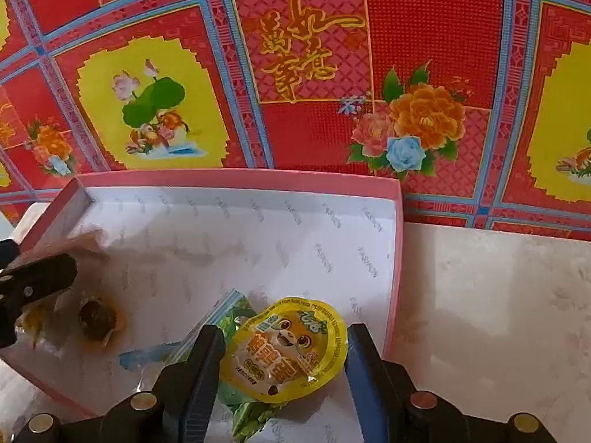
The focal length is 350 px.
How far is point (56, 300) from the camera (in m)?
0.215
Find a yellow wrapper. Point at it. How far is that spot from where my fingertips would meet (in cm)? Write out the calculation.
Where the fingertips would meet: pixel (289, 339), depth ≈ 12.9 cm
Yellow wrapper: pixel (283, 353), depth ≈ 11.1 cm
Ahead = object depth − fingertip depth = 11.1 − 12.9 = -1.8 cm
Right of the fingertips ≈ -0.2 cm
Down from the fingertips ≈ 0.0 cm
Distance = √(ahead² + right² + down²) = √((-1.8)² + (-0.2)² + 0.0²) = 1.8 cm
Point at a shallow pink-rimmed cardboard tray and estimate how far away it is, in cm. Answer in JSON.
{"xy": [191, 236], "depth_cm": 24.3}
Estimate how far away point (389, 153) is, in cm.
19.5
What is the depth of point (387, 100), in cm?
17.0
